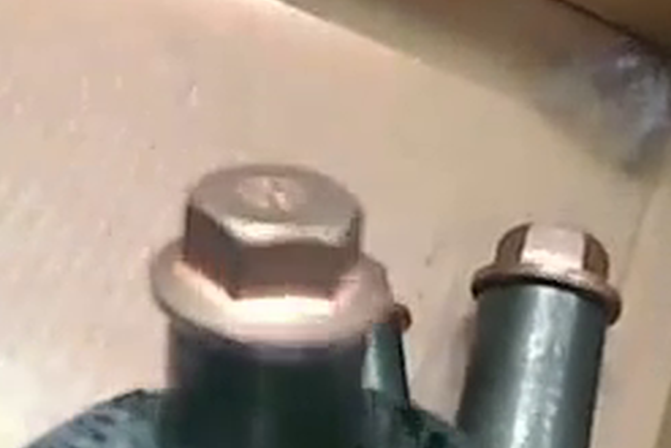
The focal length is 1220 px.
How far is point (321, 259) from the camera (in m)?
0.097
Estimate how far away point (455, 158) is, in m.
0.191
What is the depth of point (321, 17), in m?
0.200
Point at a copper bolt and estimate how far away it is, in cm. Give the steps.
Pixel: (270, 267)
Endpoints: (270, 166), (270, 346)
Apparent span = 346 - 166 = 180 px
Physical span: about 1.5 cm
Distance from the camera = focal length * physical span / apparent span = 1220 * 1.5 / 180 = 10.2 cm
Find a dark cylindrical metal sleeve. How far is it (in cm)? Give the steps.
Pixel: (528, 397)
Endpoints: (463, 396), (592, 416)
Apparent span = sqrt((592 - 463)^2 + (416 - 396)^2) = 131 px
Physical span: about 1.7 cm
Distance from the camera = focal length * physical span / apparent span = 1220 * 1.7 / 131 = 15.8 cm
